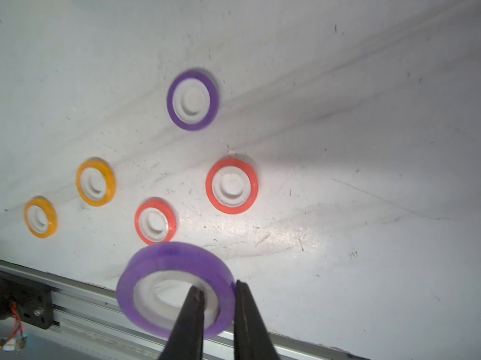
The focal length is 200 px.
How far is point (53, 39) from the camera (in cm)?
23.3
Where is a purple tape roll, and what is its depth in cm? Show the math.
Location: (191, 74)
Opposite edges: (179, 75), (205, 126)
Apparent size = sqrt((205 - 179)^2 + (126 - 75)^2) = 57 px
Physical size ≈ 5.4 cm
Distance = focal length * physical size / apparent size = 200 * 5.4 / 57 = 18.9 cm
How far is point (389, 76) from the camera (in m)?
0.162
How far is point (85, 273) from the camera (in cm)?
28.1
